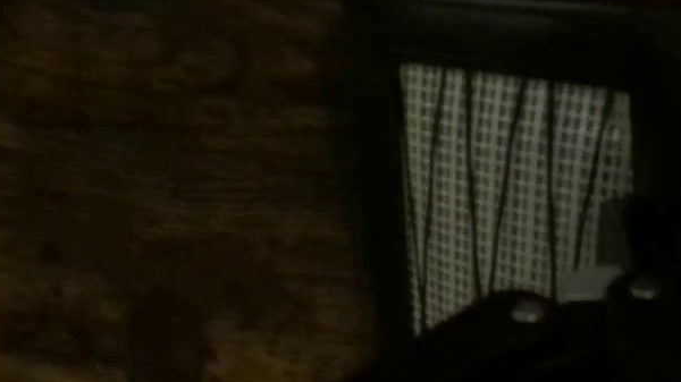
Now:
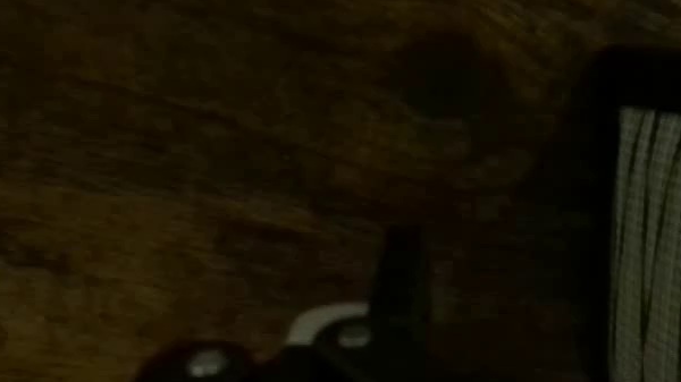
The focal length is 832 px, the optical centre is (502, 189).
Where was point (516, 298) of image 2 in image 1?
[250, 208]
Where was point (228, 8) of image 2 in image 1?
out of view
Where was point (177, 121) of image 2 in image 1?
out of view
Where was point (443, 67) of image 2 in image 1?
out of view
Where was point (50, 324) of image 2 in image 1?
out of view
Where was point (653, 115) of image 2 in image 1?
moved
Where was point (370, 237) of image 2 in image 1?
[81, 149]
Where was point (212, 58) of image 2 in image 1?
out of view
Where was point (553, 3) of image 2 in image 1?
out of view
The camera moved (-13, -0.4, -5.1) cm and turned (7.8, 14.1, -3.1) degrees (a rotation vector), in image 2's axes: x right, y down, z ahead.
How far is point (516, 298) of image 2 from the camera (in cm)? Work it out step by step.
Match in image 1: (250, 208)
Lens distortion: small
Without the rotation = (250, 208) rotated by (-7.8, -14.1, 3.1) degrees = (-6, 310)
Shift in x = -6 - 516 = -522 px
Pixels from centre = -6 - 502 = -508 px
Depth = (focal length * move right - pixels from centre * move ahead) / shift = (832 * (-13) - (-508) * (-5.1)) / (-522) = (-10816 - 2590.8) / (-522) = -13406.8 / (-522) = 25.7 cm
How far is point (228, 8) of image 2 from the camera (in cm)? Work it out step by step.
Match in image 1: out of view, so can't triangulate
Depth by eye ≈ 22.8 cm
